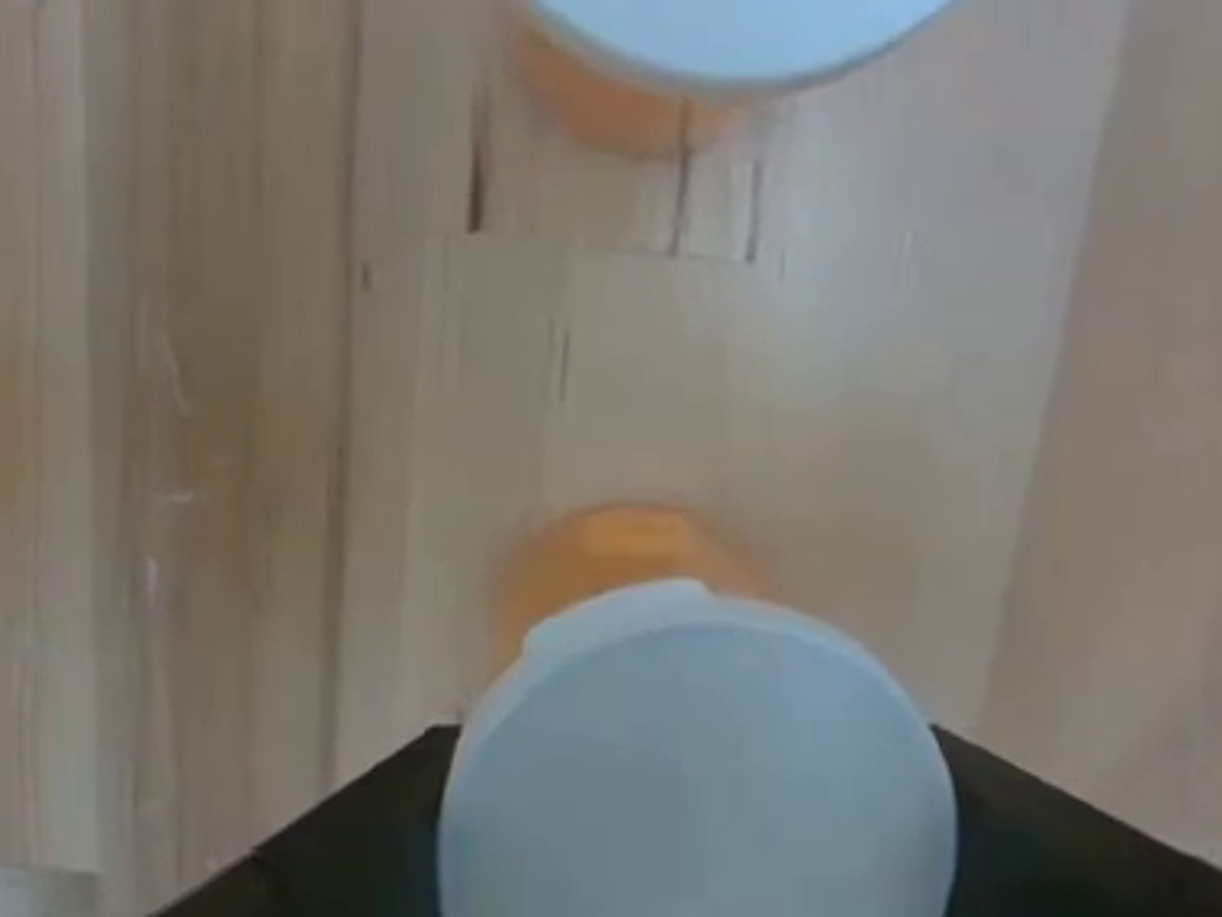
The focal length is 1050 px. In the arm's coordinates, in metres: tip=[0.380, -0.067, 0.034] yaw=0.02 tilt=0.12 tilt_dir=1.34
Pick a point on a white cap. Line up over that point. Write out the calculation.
White cap: at (696, 834)
Going straight down, the gripper lands at: (685, 766)
Error right in the picture ≈ -0.003 m
Error up in the picture ≈ 0.006 m, ignoring height (the point only appears below the landing spot because of the viewpoint)
Picture right, in the arm's axes = (cos(yaw), sin(yaw)) = (cos(0.02), sin(0.02)) = (1.000, 0.020)
Picture up, in the arm's axes = (-sin(yaw), cos(yaw)) = (-0.020, 1.000)
Move = error right × picture right + error up × picture up = -0.003 × (1.000, 0.020) + 0.006 × (-0.020, 1.000) = (-0.003, 0.006) m
Goal = tip + move = (0.380, -0.067) + (-0.003, 0.006) = (0.377, -0.061) m
Distance to move = √((-0.003)² + 0.006²) = 0.007 m
Lined up already (within 0.02 m)? 0.007 < 0.02, so yes
